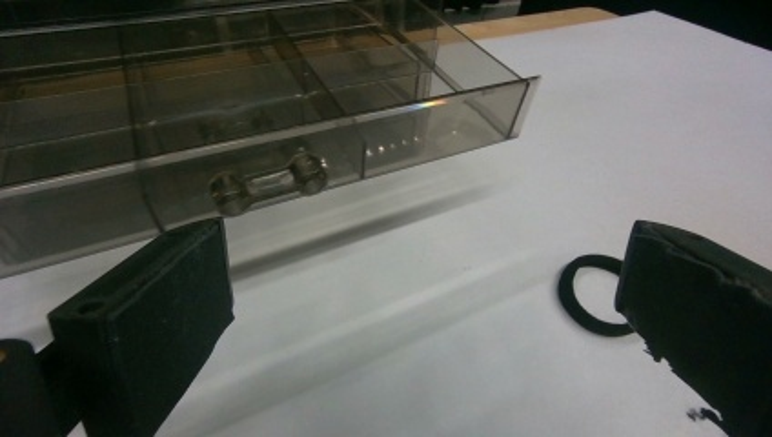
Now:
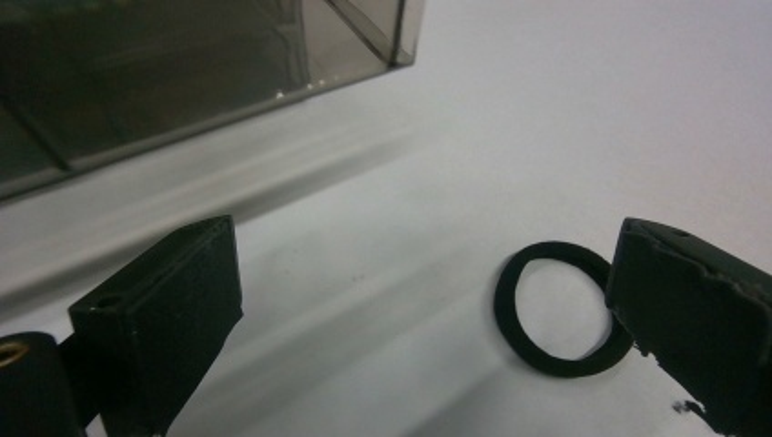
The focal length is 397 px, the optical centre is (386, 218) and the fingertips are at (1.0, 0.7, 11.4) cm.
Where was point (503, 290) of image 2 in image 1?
[564, 282]
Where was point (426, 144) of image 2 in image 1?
[506, 189]
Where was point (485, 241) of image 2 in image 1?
[551, 251]
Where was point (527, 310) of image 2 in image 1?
[582, 294]
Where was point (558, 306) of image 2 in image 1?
[602, 295]
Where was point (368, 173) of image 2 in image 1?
[466, 206]
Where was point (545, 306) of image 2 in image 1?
[594, 294]
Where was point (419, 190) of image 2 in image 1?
[503, 218]
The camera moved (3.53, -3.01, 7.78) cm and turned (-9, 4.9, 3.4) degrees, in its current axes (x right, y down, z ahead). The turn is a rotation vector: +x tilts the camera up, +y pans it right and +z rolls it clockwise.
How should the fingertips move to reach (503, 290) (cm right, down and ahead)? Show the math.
Same point in image 1: (564, 282)
Lens distortion: small
With the camera's turn undone = (564, 282) rotated by (9, -4.9, -3.4) degrees = (524, 209)
Shift in y = 209 - 290 = -81 px
Pixels from centre = 209 - 218 = -9 px
Depth = (focal length * move down - pixels from centre * move ahead) / shift = (397 * (-3.01) - (-9) * 7.78) / (-81) = (-1194.97 - (-70.02)) / (-81) = -1124.95 / (-81) = 13.9 cm
Right of the camera = (x - centre x) * depth / focal length = (503 - 386) * 13.9 / 397 = 4.1 cm
Down from the camera = (y - centre y) * depth / focal length = (290 - 218) * 13.9 / 397 = 2.5 cm
From the fingertips = (right, down, depth) - fingertips = (4.1, 2.5, 13.9) - (1.0, 0.7, 11.4) = (3.1, 1.8, 2.5) cm
Between the fingers? no
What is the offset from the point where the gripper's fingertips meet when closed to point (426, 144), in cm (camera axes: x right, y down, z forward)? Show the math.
Same point in image 1: (506, 189)
Lens distortion: small
With the camera's turn undone = (506, 189) rotated by (9, -4.9, -3.4) degrees = (469, 120)
Shift in x = 469 - 426 = 43 px
Pixels from centre = 469 - 386 = 83 px
Depth = (focal length * move right - pixels from centre * move ahead) / shift = (397 * 3.53 - 83 * 7.78) / 43 = (1401.41 - 645.74) / 43 = 755.67 / 43 = 17.6 cm
Right of the camera = (x - centre x) * depth / focal length = (426 - 386) * 17.6 / 397 = 1.8 cm
Down from the camera = (y - centre y) * depth / focal length = (144 - 218) * 17.6 / 397 = -3.3 cm
From the fingertips = (right, down, depth) - fingertips = (1.8, -3.3, 17.6) - (1.0, 0.7, 11.4) = (0.8, -4.0, 6.2) cm
Between the fingers? no
